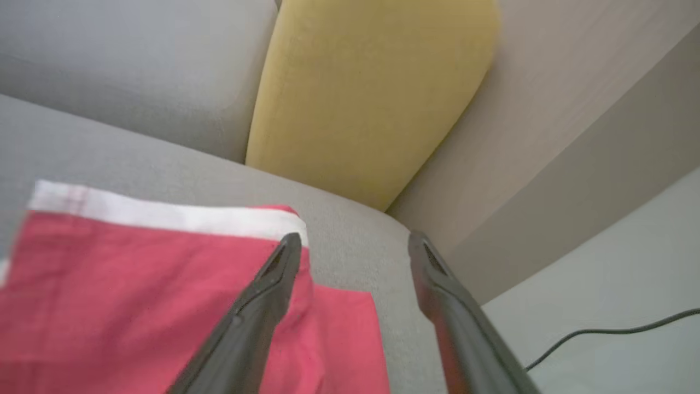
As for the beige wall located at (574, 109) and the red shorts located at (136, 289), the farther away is the beige wall.
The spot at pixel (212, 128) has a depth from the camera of 45.8 cm.
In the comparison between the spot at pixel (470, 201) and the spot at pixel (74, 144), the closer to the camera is the spot at pixel (74, 144).
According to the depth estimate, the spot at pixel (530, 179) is 34.1 cm from the camera.
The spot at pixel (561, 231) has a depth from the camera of 40.4 cm.
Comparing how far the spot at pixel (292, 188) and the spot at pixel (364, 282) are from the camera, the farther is the spot at pixel (292, 188).
